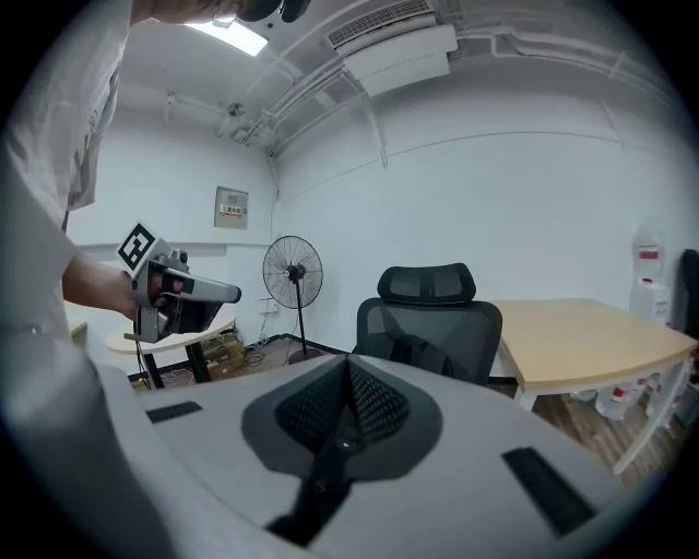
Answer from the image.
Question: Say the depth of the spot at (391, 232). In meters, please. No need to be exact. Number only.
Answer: 1.5

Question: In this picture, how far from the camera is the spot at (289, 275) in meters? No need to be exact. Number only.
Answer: 1.7

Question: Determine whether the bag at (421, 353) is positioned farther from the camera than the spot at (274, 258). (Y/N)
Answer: N

